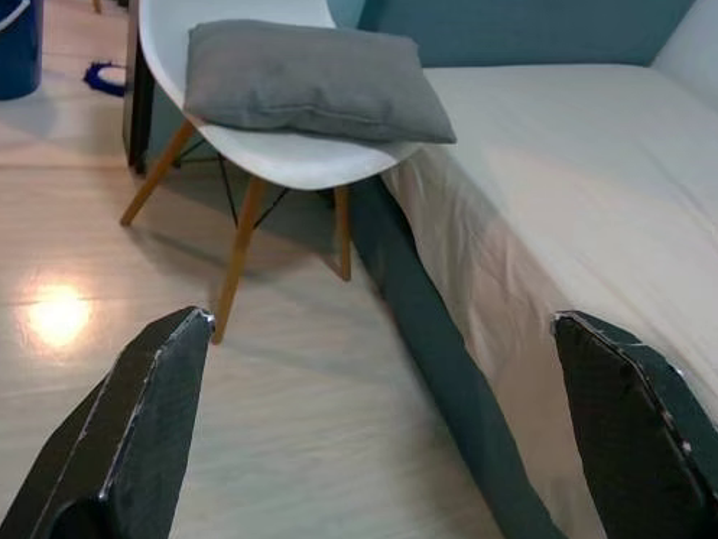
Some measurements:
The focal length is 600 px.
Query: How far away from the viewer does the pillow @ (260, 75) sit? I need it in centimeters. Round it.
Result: about 83 centimeters
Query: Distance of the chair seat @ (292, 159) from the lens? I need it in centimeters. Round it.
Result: about 84 centimeters
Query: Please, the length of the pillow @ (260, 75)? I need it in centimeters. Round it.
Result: about 37 centimeters
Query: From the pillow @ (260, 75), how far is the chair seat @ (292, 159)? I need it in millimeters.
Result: about 124 millimeters
